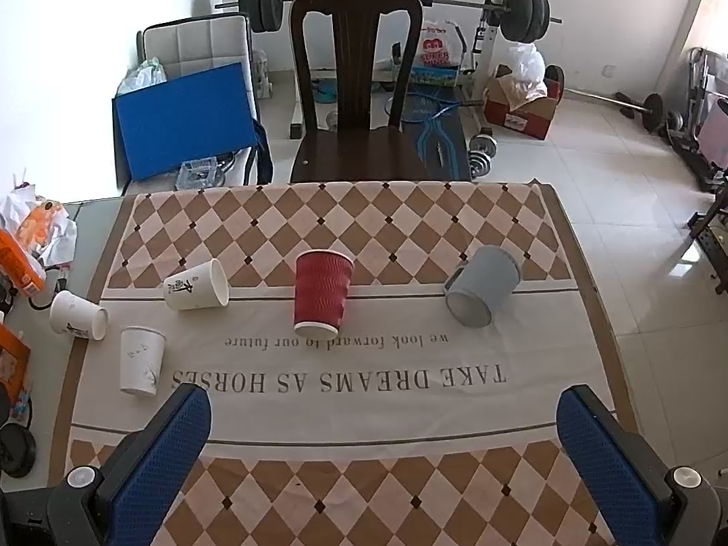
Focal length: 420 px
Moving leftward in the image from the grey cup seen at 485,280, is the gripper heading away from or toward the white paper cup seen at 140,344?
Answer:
Toward.
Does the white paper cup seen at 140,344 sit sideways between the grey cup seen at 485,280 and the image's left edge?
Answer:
Yes.
